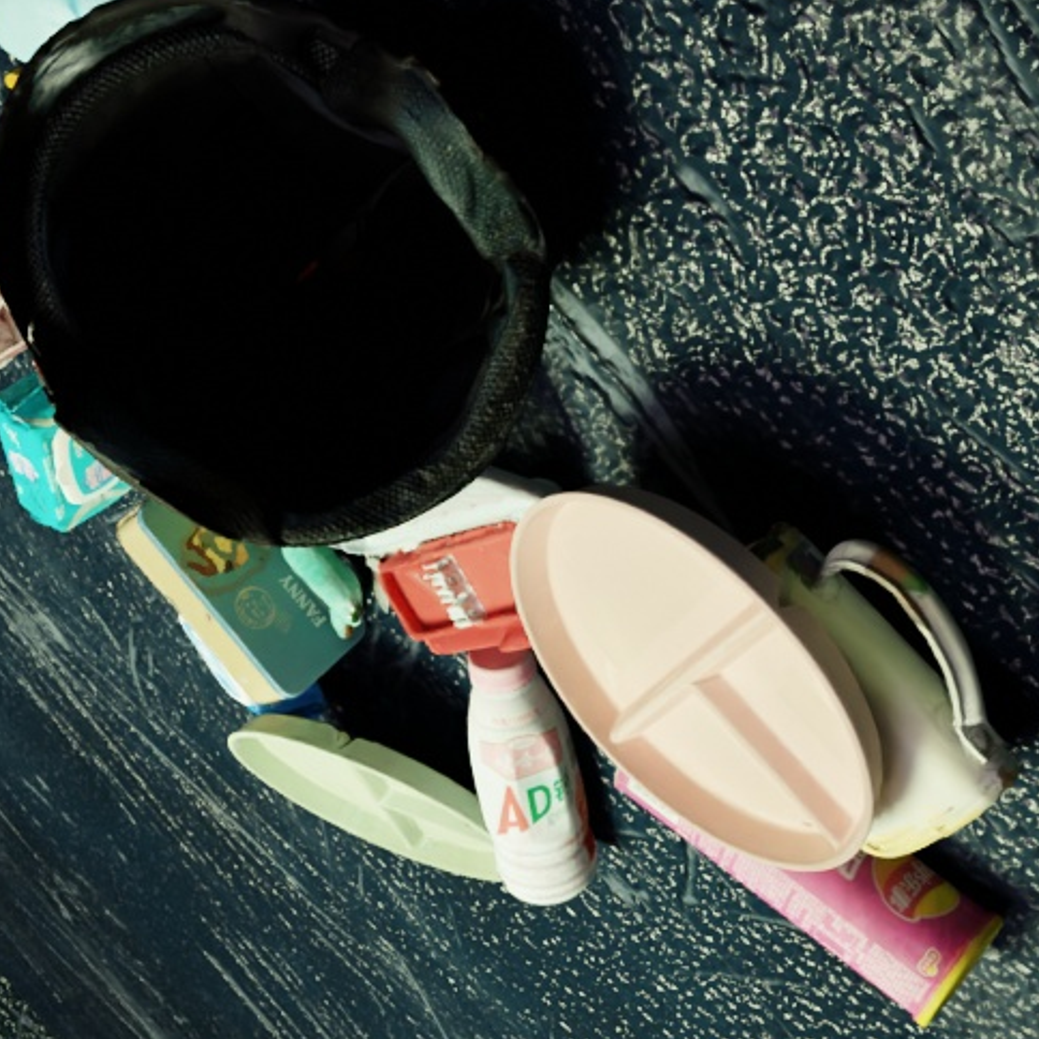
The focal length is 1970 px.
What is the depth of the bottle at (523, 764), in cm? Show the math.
Opposite edges: (503, 654), (550, 905)
Real span parallel to the image plane ≈ 16.2 cm
Span in the image = √((550 − 503)² + (905 − 654)²) = 255 px
Distance from the camera = focal length × real span ÷ span in the image = 1970 × 16.2 ÷ 255 = 125.2 cm
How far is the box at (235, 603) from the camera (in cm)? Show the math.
Opposite edges: (140, 497), (311, 688)
Real span parallel to the image plane ≈ 17.7 cm
Span in the image = √((311 − 140)² + (688 − 497)²) = 256 px
Distance from the camera = focal length × real span ÷ span in the image = 1970 × 17.7 ÷ 256 = 136.2 cm
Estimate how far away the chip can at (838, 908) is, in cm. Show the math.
Opposite edges: (618, 771), (933, 1017)
Real span parallel to the image plane ≈ 21.8 cm
Span in the image = √((933 − 618)² + (1017 − 771)²) = 400 px
Distance from the camera = focal length × real span ÷ span in the image = 1970 × 21.8 ÷ 400 = 107.4 cm
